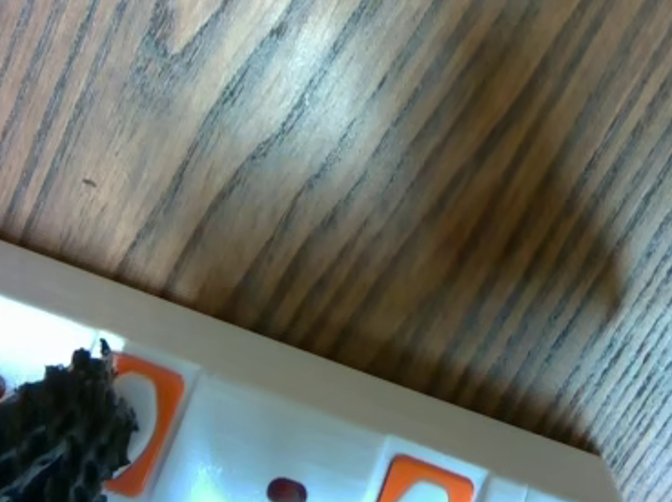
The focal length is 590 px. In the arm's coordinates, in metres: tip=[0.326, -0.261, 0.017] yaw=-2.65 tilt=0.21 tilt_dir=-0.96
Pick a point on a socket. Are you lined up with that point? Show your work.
Socket: pixel (297, 435)
Where the gripper would land: (422, 323)
Offset right in the picture ≈ -0.022 m
Offset up in the picture ≈ -0.011 m
Picture right, in the arm's axes = (cos(yaw), sin(yaw)) = (cos(-2.65), sin(-2.65)) = (-0.882, -0.472)
Picture up, in the arm's axes = (-sin(yaw), cos(yaw)) = (0.472, -0.882)
Move = offset right · picture right + offset up · picture up = -0.022 · (-0.882, -0.472) + (-0.011) · (0.472, -0.882) = (0.014, 0.020) m
New position = tip + move = (0.326, -0.261) + (0.014, 0.020) = (0.340, -0.241) m
Length of the move = √(0.014² + 0.020²) = 0.024 m
Lined up (within 0.02 m)? 0.024 ≥ 0.02, so no
